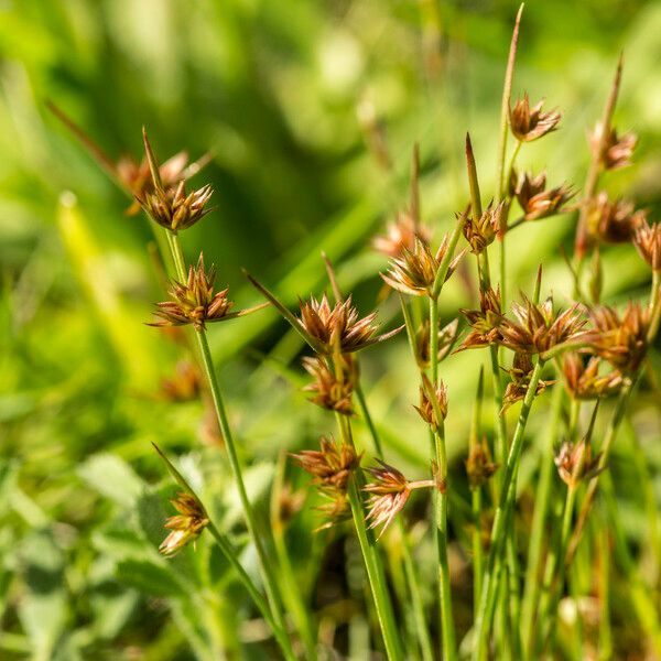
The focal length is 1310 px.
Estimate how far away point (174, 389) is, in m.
0.20
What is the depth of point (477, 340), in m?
0.14
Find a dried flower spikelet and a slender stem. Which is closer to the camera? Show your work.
Dried flower spikelet: pixel (339, 326), depth ≈ 13.2 cm
Slender stem: pixel (539, 526), depth ≈ 17.3 cm
Compare the depths: 13.2 < 17.3
Closer to the camera: dried flower spikelet
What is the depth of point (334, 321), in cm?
13.1
